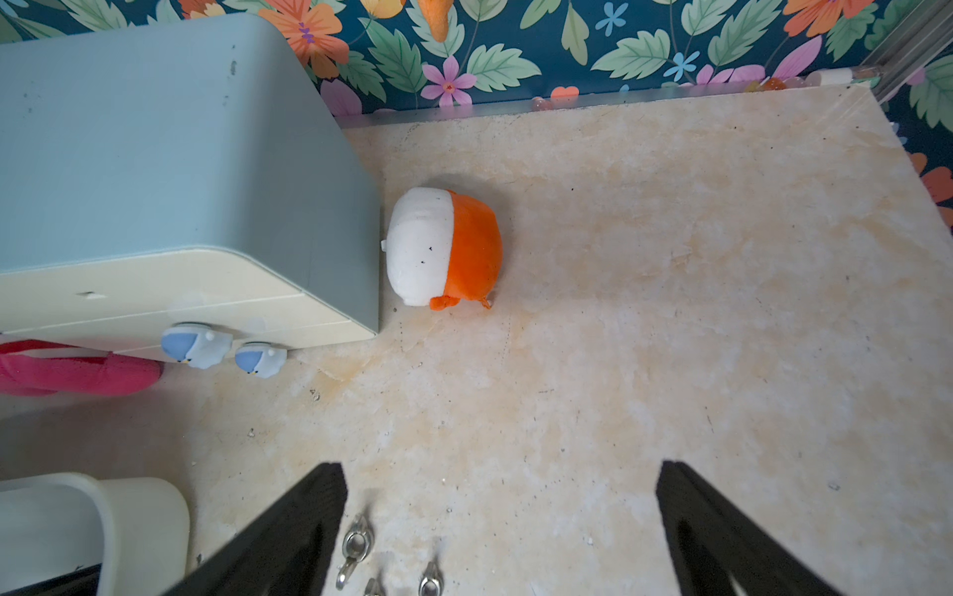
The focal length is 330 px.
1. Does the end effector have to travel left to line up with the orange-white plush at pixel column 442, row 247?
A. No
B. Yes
B.
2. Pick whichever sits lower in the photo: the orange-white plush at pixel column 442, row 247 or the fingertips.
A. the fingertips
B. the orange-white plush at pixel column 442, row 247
A.
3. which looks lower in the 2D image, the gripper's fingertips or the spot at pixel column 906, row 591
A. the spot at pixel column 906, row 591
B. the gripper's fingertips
A.
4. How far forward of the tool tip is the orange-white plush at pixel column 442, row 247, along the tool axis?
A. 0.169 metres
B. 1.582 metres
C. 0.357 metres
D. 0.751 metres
A.
